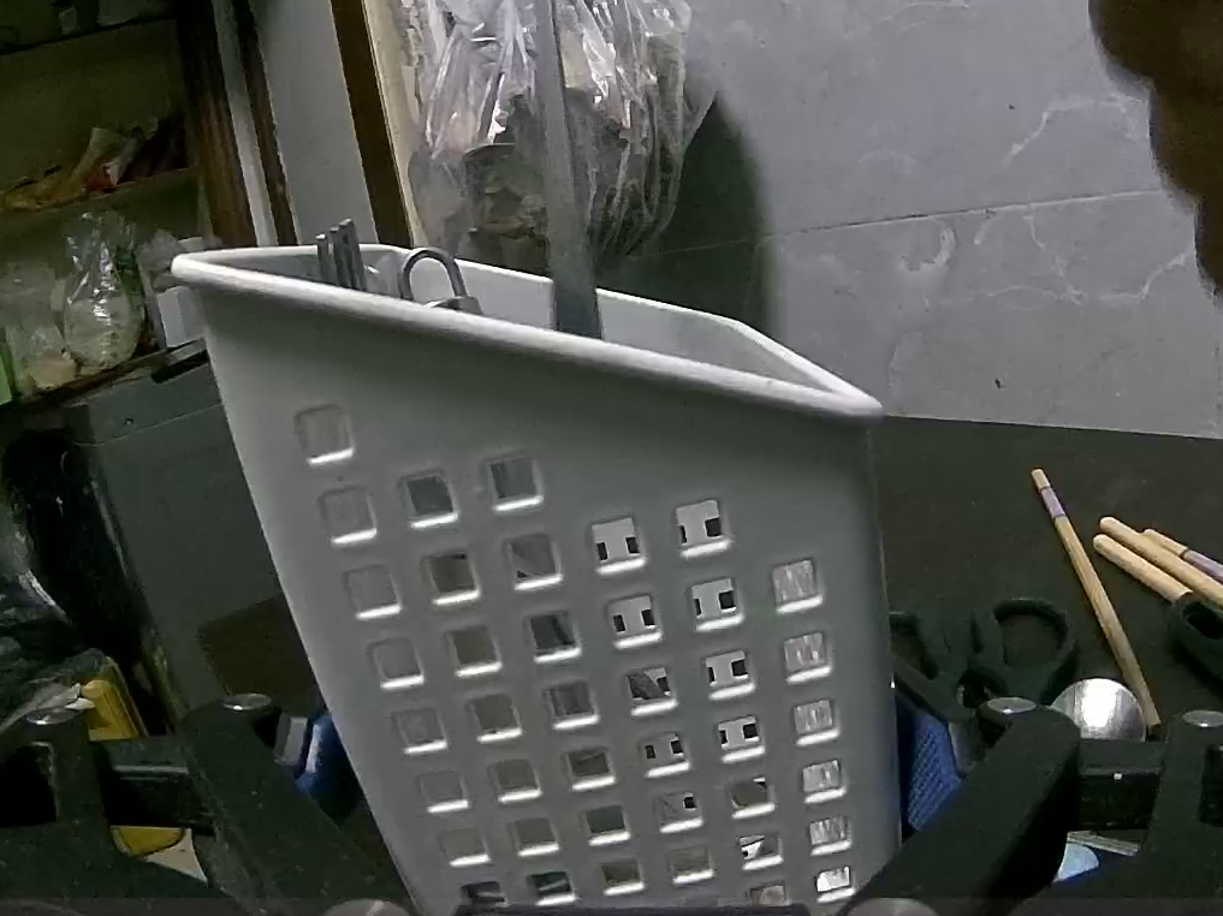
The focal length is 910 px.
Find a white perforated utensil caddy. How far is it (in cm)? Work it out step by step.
Position in the image: (583, 582)
Edge pixels: (284, 588), (880, 577)
Span in the image = sqrt((880 - 284)^2 + (588 - 577)^2) = 596 px
Physical span ≈ 7.1 cm
Distance from the camera = focal length * physical span / span in the image = 910 * 7.1 / 596 = 10.8 cm
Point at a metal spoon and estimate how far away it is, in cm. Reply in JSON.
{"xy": [1104, 712], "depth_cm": 22.0}
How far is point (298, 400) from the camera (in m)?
0.095
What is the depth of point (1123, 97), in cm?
43.4
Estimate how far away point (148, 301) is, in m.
1.763
